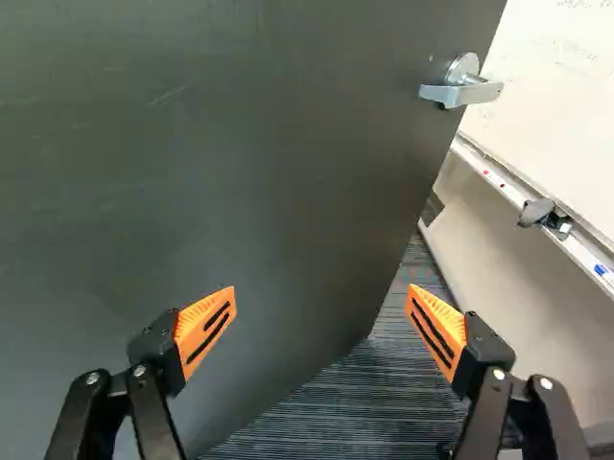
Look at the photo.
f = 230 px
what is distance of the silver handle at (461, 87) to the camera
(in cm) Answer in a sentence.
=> The silver handle at (461, 87) lies at roughly 31.5 cm from the camera.
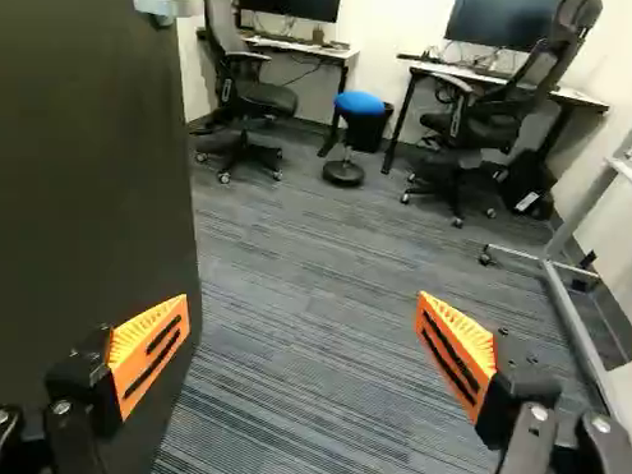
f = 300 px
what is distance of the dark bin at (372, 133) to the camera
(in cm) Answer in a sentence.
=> The dark bin at (372, 133) lies at roughly 267.0 cm from the camera.
